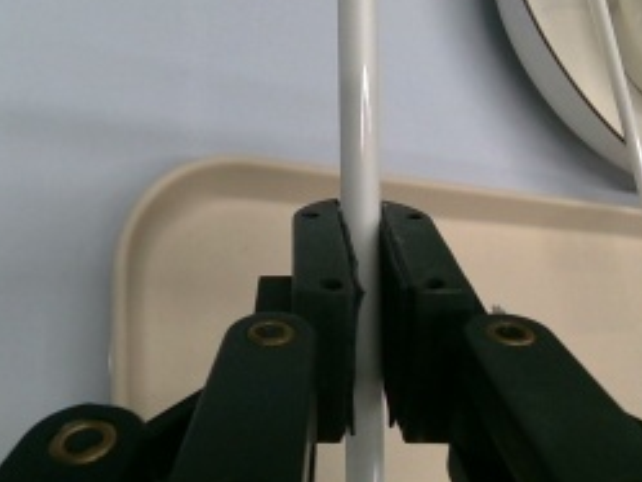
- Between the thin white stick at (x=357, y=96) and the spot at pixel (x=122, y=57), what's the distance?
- 8.8 centimeters.
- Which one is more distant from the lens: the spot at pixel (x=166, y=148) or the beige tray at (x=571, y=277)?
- The beige tray at (x=571, y=277).
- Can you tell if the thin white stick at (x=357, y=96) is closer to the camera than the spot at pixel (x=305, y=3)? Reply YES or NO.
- YES.
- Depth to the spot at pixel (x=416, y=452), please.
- 15.6 centimeters.
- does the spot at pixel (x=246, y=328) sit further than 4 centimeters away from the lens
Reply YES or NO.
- YES.
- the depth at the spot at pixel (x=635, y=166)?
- 20.7 centimeters.
